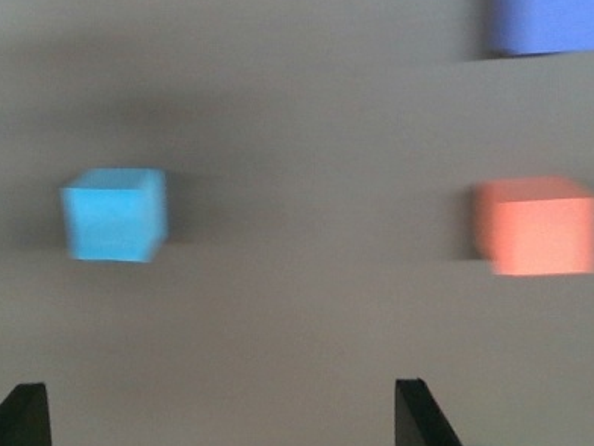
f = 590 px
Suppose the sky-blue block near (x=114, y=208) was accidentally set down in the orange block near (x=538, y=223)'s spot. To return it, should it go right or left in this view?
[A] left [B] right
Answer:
A
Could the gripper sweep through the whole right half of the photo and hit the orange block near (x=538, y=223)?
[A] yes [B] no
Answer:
A
